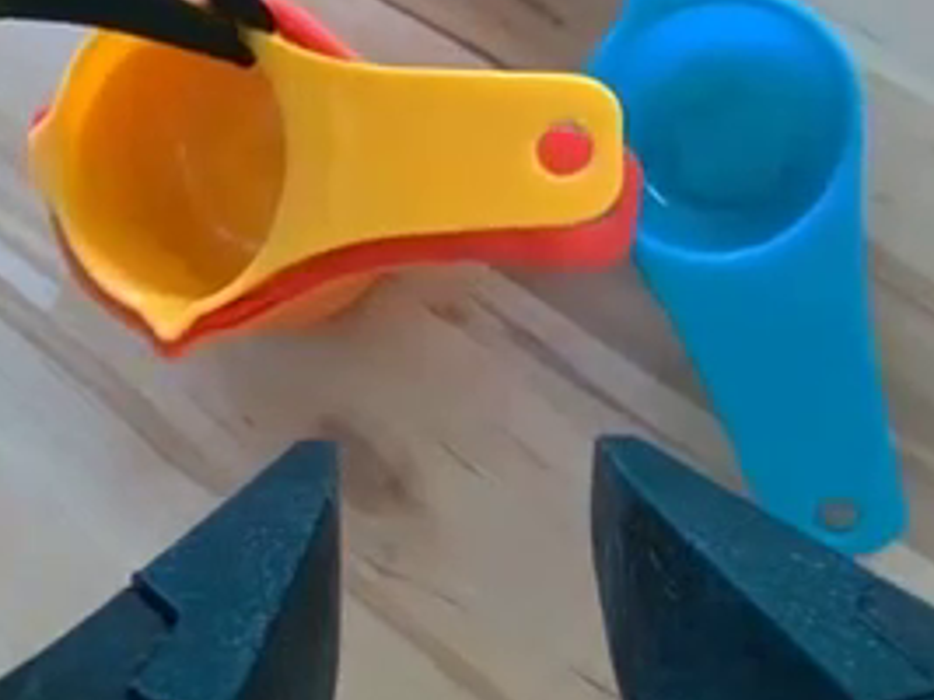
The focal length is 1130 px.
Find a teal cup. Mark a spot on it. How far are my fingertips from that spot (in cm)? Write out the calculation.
Where the fingertips would meet: at (486, 486), depth ≈ 10.9 cm
Teal cup: at (753, 183), depth ≈ 25.2 cm
Ahead = object depth - fingertip depth = 25.2 - 10.9 = 14.3 cm
Right of the fingertips ≈ 7.4 cm
Down from the fingertips ≈ -4.3 cm
Total distance = sqrt(ahead^2 + right^2 + down^2) = sqrt(14.3^2 + 7.4^2 + (-4.3)^2) = 16.7 cm
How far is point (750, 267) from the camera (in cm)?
24.7
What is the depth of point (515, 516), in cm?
29.2
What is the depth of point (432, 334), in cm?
30.3
